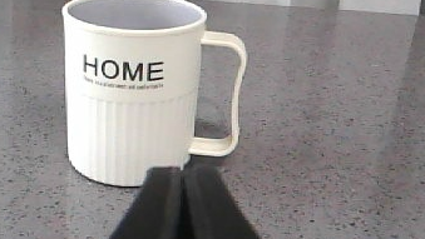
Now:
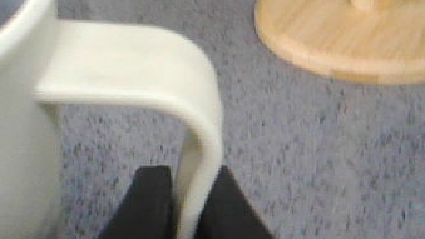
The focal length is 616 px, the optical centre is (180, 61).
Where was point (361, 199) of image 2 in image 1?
hidden
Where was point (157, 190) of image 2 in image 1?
on the gripper
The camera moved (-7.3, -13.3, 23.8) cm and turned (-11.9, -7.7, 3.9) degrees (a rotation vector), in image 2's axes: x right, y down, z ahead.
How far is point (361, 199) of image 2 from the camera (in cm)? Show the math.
In image 1: hidden, so can't triangulate
Estimated depth ~ 24.8 cm
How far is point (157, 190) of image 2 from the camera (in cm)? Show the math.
In image 1: it moves with the camera, so can't triangulate
Estimated depth ~ 10.7 cm
